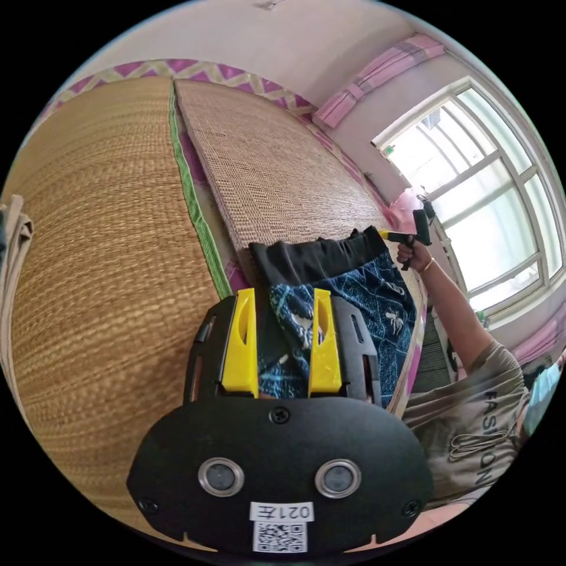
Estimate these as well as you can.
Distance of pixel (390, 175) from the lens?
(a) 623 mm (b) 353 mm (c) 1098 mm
(c) 1098 mm
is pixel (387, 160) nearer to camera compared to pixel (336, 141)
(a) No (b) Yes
(b) Yes
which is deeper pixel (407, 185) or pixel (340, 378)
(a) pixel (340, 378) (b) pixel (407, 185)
(b) pixel (407, 185)
